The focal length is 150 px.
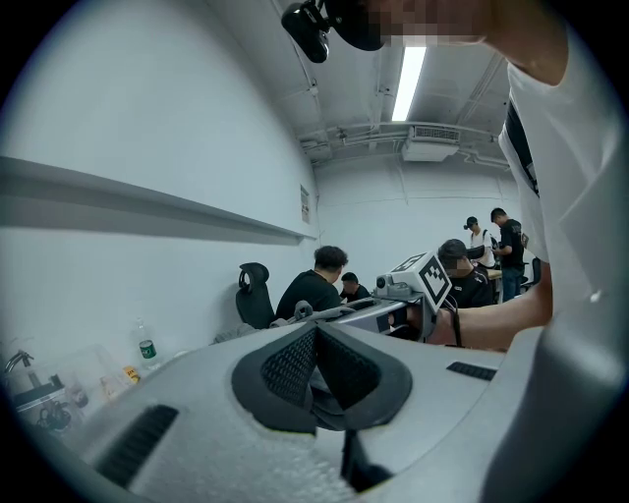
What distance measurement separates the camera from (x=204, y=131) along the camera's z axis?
55.6 cm

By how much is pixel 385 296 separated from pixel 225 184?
0.942 meters

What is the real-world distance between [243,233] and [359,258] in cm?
198.2

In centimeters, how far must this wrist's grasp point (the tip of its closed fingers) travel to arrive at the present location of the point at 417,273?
13.9

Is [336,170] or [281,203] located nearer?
[281,203]

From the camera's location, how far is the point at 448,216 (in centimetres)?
213.9

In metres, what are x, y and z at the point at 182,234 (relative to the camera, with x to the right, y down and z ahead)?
(-0.684, -0.091, 0.620)

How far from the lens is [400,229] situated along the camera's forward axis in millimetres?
2360

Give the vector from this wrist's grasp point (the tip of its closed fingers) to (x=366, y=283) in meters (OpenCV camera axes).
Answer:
(0.897, 0.506, 2.409)

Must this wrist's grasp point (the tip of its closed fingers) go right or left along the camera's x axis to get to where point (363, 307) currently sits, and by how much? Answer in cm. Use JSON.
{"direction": "right", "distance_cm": 7.0}

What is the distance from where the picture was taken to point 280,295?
1.585 meters

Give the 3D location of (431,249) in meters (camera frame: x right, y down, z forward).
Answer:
(2.065, -0.049, 2.235)

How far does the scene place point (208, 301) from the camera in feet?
2.481

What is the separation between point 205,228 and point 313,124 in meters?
2.008

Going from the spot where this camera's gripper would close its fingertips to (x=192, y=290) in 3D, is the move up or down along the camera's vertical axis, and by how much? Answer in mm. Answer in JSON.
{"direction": "down", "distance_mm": 155}

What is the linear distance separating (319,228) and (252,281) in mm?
2010

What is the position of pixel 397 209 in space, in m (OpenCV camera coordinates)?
(1.444, -0.736, 2.357)

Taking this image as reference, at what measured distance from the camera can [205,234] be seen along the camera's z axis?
76.6cm

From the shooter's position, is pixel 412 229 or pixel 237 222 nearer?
pixel 237 222

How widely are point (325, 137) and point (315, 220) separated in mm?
1333

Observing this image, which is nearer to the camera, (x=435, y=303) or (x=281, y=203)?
(x=435, y=303)

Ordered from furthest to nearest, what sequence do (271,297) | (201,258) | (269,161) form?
(271,297)
(269,161)
(201,258)

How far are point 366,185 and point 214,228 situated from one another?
2469mm

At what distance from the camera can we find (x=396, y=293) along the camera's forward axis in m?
0.193

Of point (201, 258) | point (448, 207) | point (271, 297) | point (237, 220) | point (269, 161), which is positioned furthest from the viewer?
point (448, 207)

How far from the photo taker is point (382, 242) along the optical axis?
2434 millimetres

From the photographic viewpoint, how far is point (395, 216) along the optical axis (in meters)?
2.369
